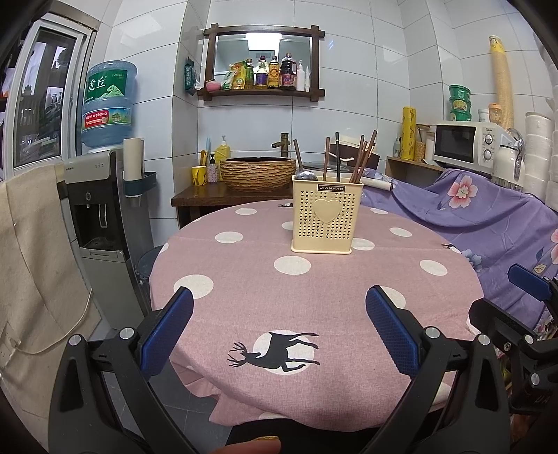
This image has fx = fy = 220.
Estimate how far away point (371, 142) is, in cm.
39.4
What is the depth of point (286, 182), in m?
1.02
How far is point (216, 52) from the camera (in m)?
1.02
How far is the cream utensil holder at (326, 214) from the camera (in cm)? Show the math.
Real span ~ 13.0 cm
Edges: (294, 214), (357, 216)
Span in pixels = sqrt((357 - 294)**2 + (216 - 214)**2) = 63 px
Depth = focal length * real span / span in pixels = 220 * 13.0 / 63 = 45.4 cm
